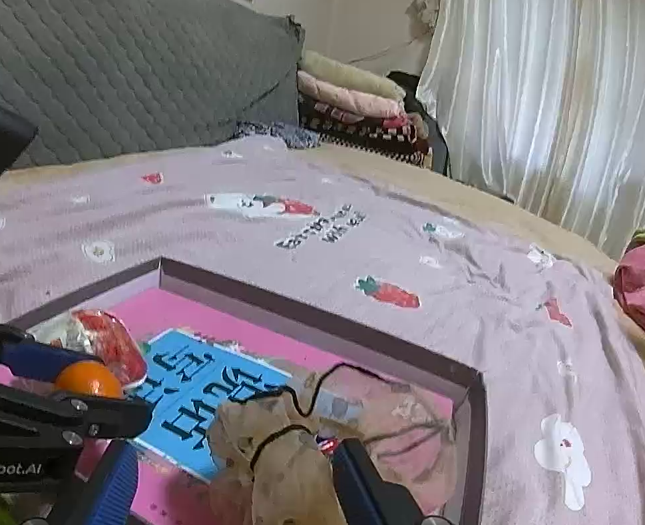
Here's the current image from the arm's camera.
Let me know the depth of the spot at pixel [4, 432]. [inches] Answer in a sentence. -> In camera coordinates, the spot at pixel [4, 432] has a depth of 3.2 inches.
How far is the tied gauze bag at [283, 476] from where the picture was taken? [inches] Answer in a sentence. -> The tied gauze bag at [283, 476] has a depth from the camera of 4.7 inches.
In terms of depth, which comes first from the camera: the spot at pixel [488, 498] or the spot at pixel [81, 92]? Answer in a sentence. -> Measured from the camera, the closer of the spot at pixel [488, 498] and the spot at pixel [81, 92] is the spot at pixel [488, 498].
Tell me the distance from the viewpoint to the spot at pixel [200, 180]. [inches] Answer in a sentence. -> Relative to the camera, the spot at pixel [200, 180] sits at a depth of 27.6 inches.
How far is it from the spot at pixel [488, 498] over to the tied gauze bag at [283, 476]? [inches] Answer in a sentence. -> The direct distance between the spot at pixel [488, 498] and the tied gauze bag at [283, 476] works out to 6.7 inches.
